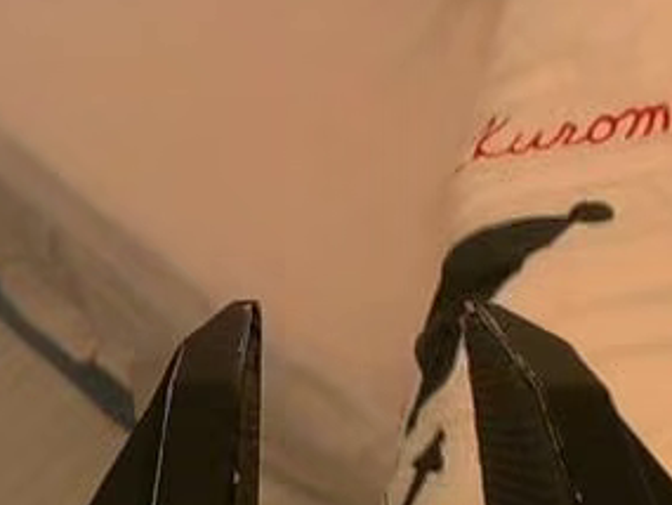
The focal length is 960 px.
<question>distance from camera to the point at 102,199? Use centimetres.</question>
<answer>67.7 centimeters</answer>
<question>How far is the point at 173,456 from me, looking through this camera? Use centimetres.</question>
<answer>8.3 centimeters</answer>
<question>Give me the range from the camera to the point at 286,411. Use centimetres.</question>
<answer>58.6 centimeters</answer>
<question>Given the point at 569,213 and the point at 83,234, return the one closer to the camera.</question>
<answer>the point at 569,213</answer>
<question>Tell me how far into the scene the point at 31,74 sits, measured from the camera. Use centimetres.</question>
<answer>79.0 centimeters</answer>
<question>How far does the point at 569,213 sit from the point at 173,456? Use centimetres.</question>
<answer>40.0 centimeters</answer>
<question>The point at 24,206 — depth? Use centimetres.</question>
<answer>74.9 centimeters</answer>
